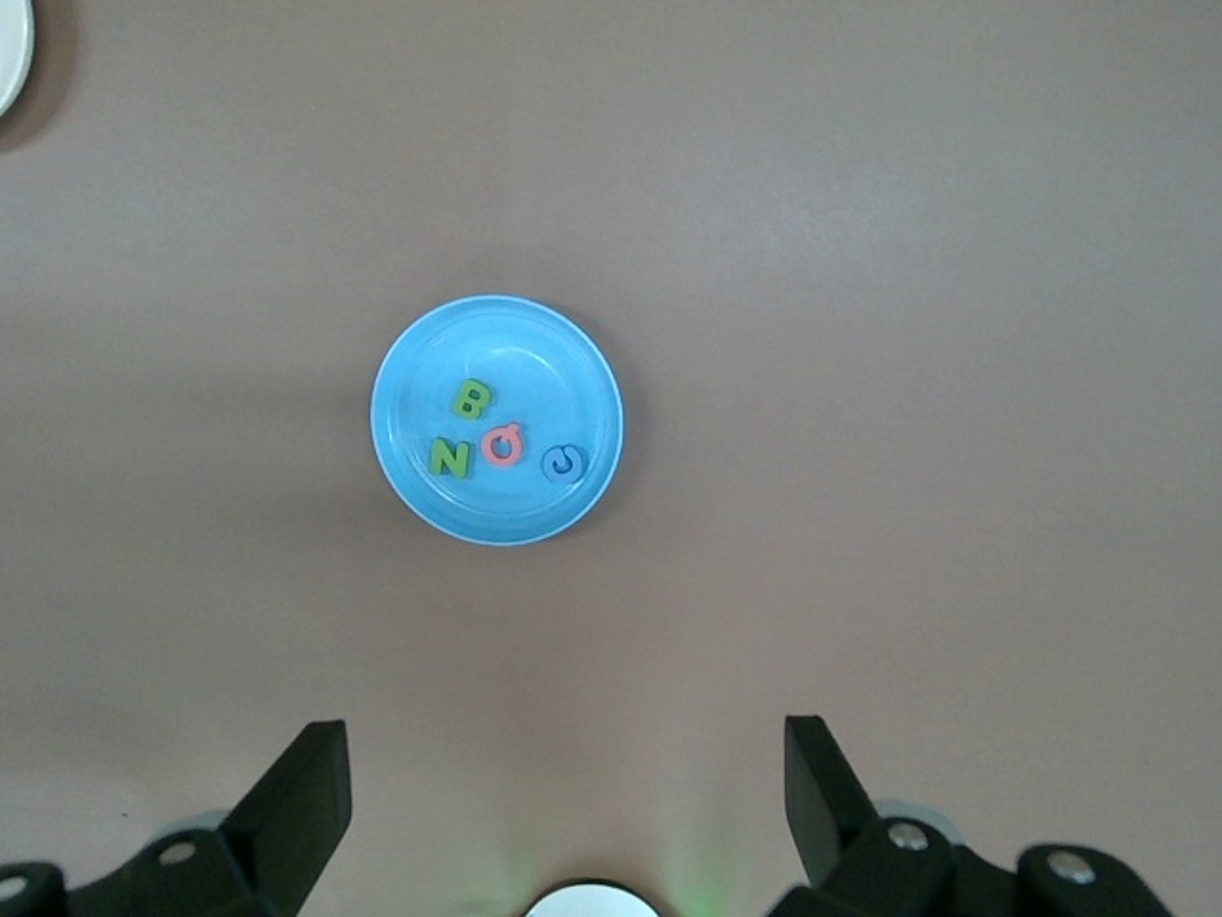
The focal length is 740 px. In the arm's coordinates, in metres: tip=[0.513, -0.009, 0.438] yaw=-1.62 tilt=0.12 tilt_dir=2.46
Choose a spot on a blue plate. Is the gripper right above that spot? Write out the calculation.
Blue plate: at (499, 409)
Spot straight below the gripper: (635, 419)
Gap right in the picture ≈ -0.110 m
Gap up in the picture ≈ 0.009 m
Picture right, in the arm's axes = (cos(yaw), sin(yaw)) = (cos(-1.62), sin(-1.62)) = (-0.049, -0.999)
Picture up, in the arm's axes = (-sin(yaw), cos(yaw)) = (0.999, -0.049)
Move = gap right × picture right + gap up × picture up = -0.110 × (-0.049, -0.999) + 0.009 × (0.999, -0.049) = (0.014, 0.109) m
New position = tip + move = (0.513, -0.009) + (0.014, 0.109) = (0.527, 0.100) m
Length of the move = √(0.014² + 0.109²) = 0.110 m
Lined up (within 0.02 m)? 0.110 ≥ 0.02, so no
